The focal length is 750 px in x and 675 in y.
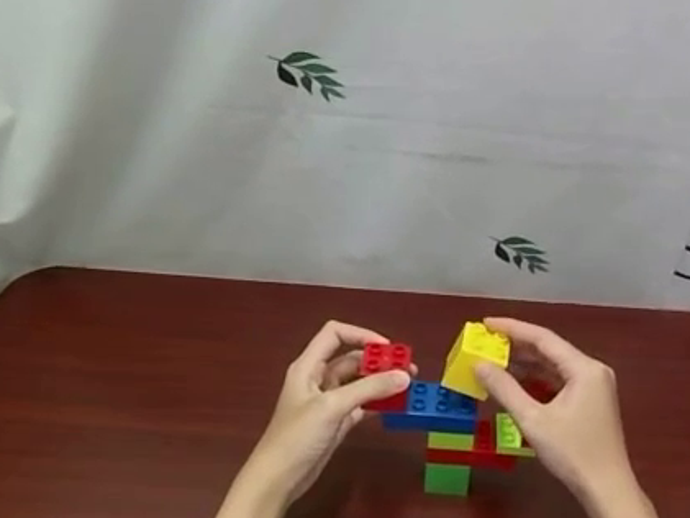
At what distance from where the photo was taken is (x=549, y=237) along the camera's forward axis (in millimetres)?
703

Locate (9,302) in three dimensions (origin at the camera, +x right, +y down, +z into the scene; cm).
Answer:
(-33.4, 4.7, 79.6)

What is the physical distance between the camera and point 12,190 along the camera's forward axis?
2.311ft

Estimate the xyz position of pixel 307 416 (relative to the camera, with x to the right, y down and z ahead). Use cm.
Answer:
(-2.2, 10.6, 47.3)

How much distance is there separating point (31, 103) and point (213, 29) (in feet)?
0.579

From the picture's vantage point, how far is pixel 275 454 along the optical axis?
0.467 meters

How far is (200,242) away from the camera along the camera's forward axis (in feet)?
2.486

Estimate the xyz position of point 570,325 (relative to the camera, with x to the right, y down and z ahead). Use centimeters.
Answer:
(22.4, 7.4, 74.0)

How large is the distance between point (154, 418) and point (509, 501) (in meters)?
0.303

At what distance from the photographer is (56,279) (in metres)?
0.843

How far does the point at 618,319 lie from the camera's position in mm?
744

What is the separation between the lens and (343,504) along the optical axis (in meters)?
0.569

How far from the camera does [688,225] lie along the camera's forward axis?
0.662m

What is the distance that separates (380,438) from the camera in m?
0.609

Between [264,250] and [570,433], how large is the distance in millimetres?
396
